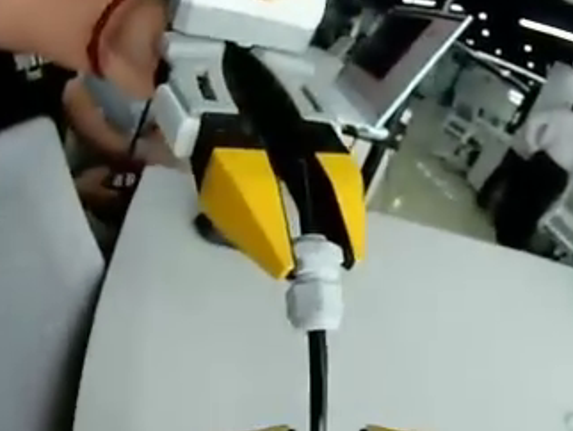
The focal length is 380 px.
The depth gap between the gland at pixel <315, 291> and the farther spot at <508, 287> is 49.9 centimeters.
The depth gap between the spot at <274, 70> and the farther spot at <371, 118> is 40.3 centimeters.
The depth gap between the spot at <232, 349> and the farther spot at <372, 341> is 6.6 centimeters.
